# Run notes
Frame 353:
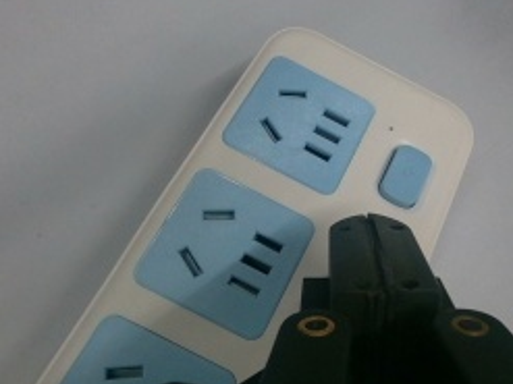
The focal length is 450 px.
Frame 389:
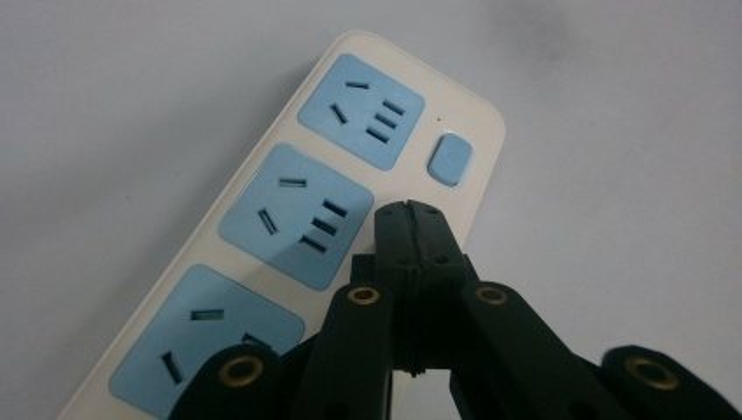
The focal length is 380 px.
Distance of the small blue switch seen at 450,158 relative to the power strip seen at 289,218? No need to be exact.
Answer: Estimated: 6 centimetres.
